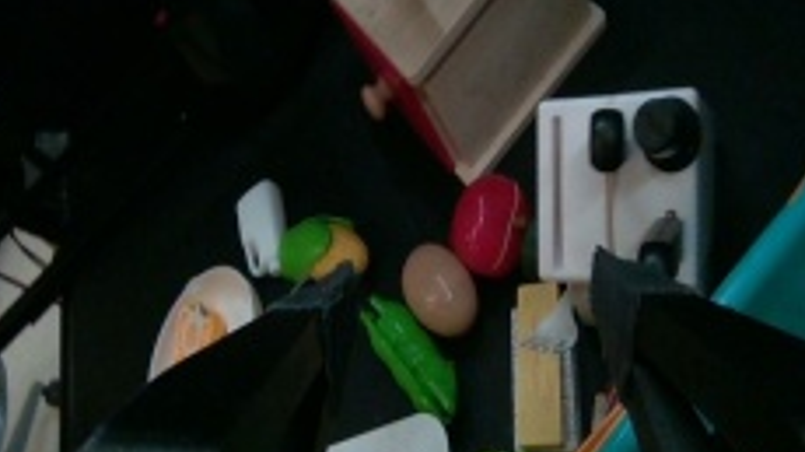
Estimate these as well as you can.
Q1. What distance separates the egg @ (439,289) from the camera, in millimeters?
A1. 365

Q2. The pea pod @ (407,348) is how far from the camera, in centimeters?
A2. 36.6

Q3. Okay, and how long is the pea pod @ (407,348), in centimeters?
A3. 8.6

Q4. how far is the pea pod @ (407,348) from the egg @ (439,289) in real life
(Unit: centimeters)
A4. 3.6

